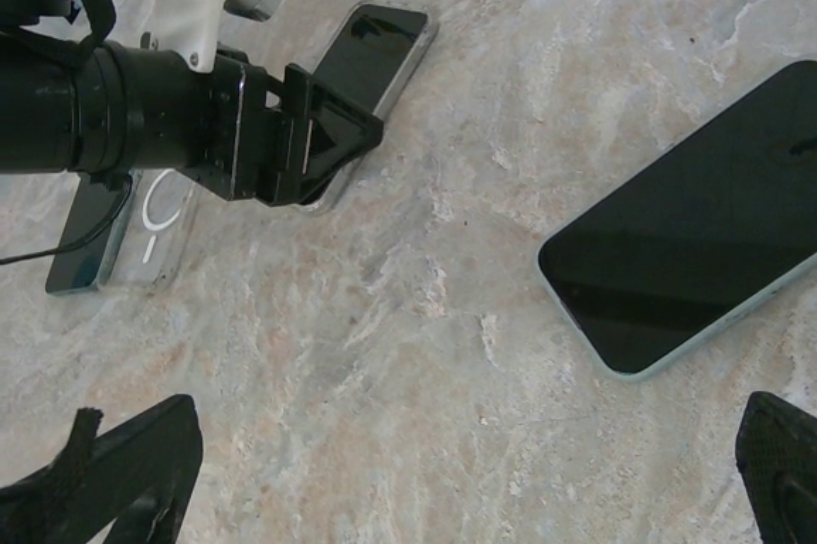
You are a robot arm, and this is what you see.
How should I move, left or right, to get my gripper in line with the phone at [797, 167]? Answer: right
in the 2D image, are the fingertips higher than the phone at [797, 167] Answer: no
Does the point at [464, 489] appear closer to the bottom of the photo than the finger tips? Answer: yes
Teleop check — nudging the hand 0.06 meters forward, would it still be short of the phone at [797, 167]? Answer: yes
